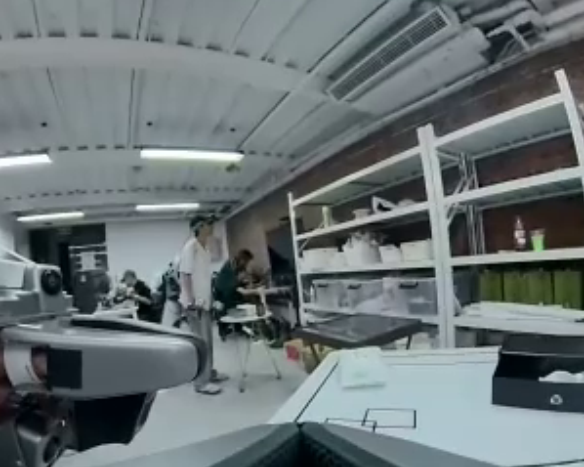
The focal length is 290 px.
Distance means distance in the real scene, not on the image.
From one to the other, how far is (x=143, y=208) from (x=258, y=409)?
4.648 meters

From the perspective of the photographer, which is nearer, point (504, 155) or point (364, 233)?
point (504, 155)

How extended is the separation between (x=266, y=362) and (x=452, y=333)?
206.7cm

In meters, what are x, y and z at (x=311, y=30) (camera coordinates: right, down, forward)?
(0.143, -1.628, 2.159)

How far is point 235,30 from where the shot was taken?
82.13 inches

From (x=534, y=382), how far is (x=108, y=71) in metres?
3.189

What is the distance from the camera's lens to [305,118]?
142.57 inches

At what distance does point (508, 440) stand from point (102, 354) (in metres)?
0.539

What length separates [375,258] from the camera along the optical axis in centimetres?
276.3

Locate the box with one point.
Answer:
(557, 376)

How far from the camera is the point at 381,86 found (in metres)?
2.455

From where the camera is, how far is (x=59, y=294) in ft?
0.585

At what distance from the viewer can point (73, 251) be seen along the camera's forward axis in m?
5.238

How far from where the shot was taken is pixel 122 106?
2782mm

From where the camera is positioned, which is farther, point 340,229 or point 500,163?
point 340,229

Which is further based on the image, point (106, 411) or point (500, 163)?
point (500, 163)

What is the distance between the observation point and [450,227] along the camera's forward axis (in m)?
2.466

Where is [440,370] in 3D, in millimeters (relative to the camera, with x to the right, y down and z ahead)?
(381, 343, 651)
